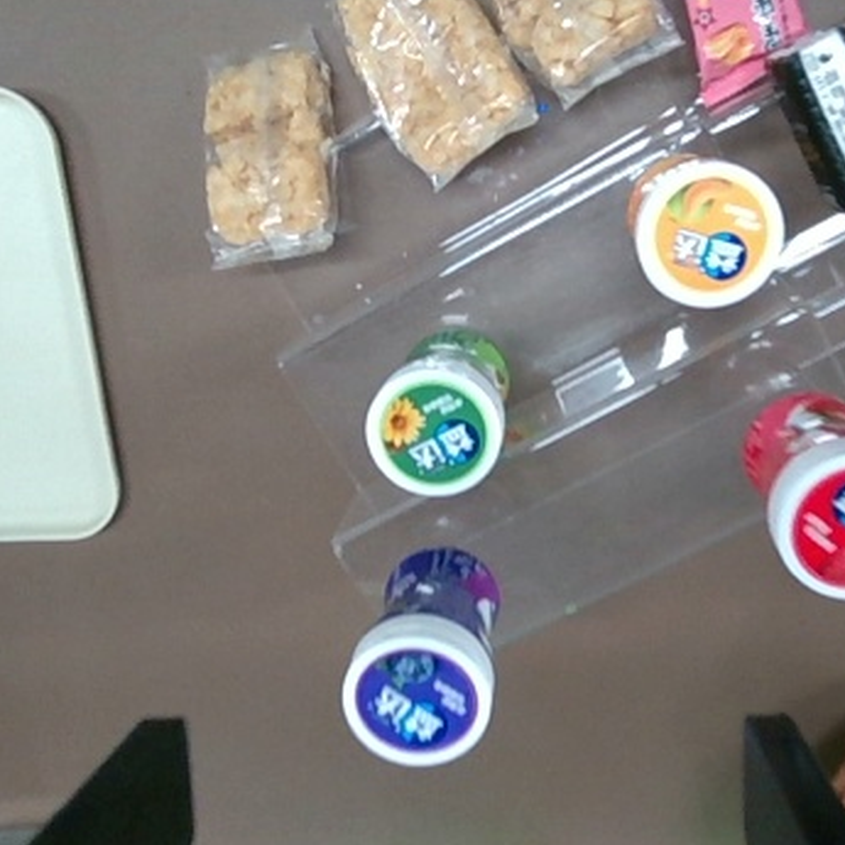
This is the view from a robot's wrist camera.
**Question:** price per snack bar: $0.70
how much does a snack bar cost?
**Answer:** $0.70

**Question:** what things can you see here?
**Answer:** some small white-lidded containers, wrapped crispy snack bars, a clear plastic stand, a pale tray, a pink packet and a black packet.

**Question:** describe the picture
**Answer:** a gripper's view looking down at a brownish table with snacks and colorful little containers around a clear plastic stand, with a pale tray off to the left.

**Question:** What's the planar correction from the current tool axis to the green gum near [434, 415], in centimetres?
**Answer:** 3.2 cm to the left, 1.9 cm up

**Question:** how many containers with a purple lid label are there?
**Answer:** just one

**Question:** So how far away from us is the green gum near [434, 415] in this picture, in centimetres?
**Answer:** 37.8 cm

